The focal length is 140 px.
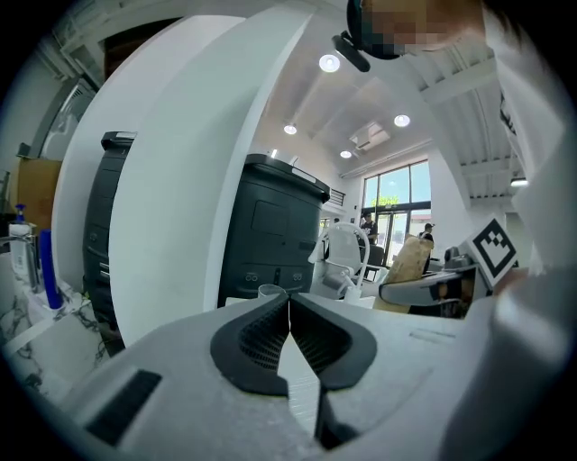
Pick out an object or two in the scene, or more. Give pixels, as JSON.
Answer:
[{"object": "cup", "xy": [270, 292]}]

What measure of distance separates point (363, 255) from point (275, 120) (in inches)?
248.91

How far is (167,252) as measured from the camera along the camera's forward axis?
0.180 metres

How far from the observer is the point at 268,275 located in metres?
0.565

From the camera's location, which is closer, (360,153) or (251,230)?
(251,230)

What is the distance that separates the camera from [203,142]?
0.642ft

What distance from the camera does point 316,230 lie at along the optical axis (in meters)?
0.724

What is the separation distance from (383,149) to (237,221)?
22.575 ft

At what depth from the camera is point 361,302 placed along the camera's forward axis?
0.542 meters

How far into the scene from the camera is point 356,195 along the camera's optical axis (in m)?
6.777

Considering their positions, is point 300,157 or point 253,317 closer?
point 253,317

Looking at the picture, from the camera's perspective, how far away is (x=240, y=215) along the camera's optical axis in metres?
0.502

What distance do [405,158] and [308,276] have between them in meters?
6.683

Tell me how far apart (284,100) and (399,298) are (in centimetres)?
630.9

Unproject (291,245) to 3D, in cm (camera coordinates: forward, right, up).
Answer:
(62.2, 1.8, -8.6)

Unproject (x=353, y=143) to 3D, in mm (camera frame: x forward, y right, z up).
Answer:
(5323, 3019, 3809)

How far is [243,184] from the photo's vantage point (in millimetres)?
509
